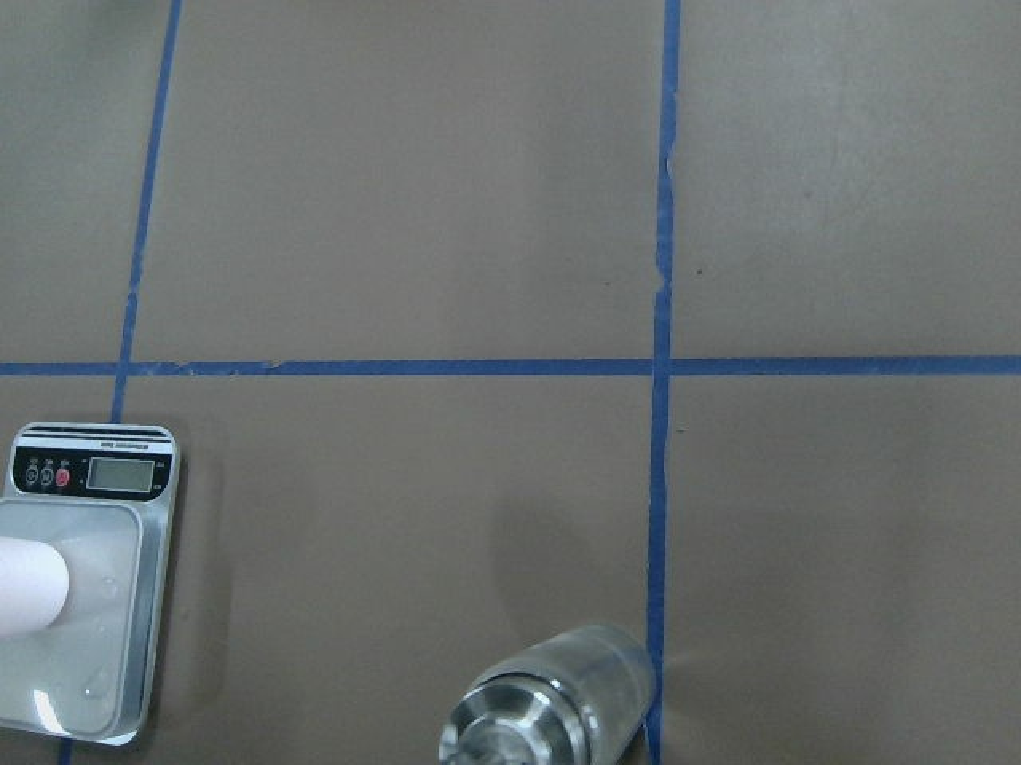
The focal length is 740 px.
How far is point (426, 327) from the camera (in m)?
0.48
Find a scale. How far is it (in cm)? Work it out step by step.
Pixel: (90, 490)
Opposite edges: (58, 733), (97, 425)
Size in the image = √((97 − 58)² + (733 − 425)²) = 310 px
Actual size ≈ 20.2 cm
Depth = focal length × actual size / size in the image = 740 × 20.2 / 310 = 48.2 cm
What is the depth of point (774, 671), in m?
0.39
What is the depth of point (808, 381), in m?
0.41
